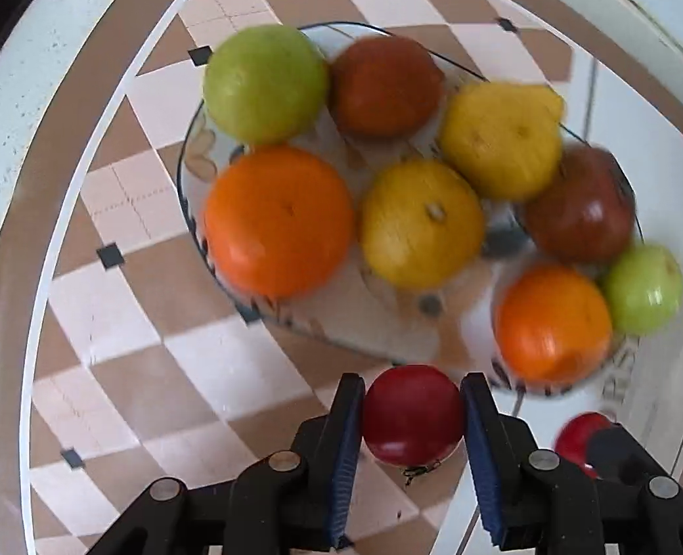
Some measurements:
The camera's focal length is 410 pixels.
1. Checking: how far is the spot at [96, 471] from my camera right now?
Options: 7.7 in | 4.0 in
7.7 in
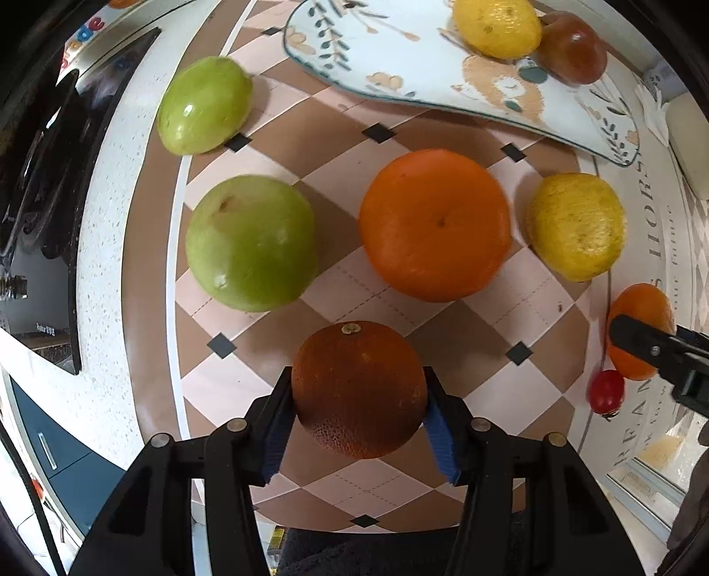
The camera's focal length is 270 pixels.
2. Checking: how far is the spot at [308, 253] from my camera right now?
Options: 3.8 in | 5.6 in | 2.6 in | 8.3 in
3.8 in
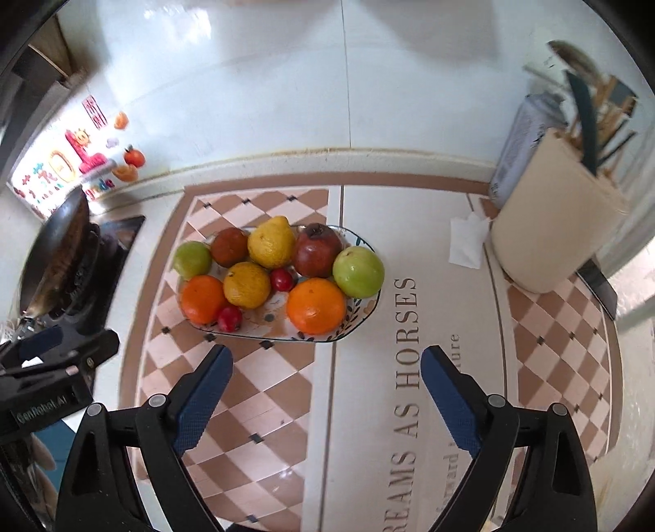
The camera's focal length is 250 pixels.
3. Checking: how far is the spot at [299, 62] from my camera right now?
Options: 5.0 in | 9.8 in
9.8 in
